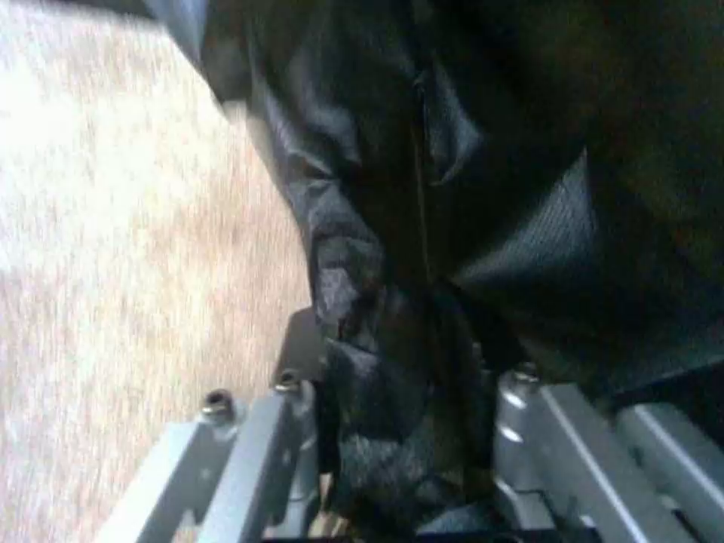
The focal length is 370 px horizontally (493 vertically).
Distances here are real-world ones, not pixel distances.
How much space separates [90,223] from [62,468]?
0.539 ft

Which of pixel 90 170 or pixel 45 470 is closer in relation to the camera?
pixel 45 470

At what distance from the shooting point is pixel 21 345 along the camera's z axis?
0.992 feet

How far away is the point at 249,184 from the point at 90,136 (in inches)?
6.44

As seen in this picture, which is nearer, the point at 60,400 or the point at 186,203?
the point at 60,400

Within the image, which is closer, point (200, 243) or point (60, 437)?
point (60, 437)

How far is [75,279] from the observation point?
1.073 ft

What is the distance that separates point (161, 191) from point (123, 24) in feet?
0.596

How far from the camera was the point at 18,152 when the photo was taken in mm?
352

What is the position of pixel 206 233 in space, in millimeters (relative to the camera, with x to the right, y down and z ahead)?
(-153, -31, 362)

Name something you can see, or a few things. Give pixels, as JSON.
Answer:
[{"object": "trash bag", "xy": [393, 317]}]

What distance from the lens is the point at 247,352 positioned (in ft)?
1.091

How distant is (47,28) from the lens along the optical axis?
40.2 centimetres

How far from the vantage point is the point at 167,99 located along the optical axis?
40.3cm

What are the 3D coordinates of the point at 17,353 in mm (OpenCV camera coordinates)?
(-283, 48, 300)

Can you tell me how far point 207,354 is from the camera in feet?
1.072

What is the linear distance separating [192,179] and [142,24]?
0.571ft

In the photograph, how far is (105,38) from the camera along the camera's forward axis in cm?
41.2
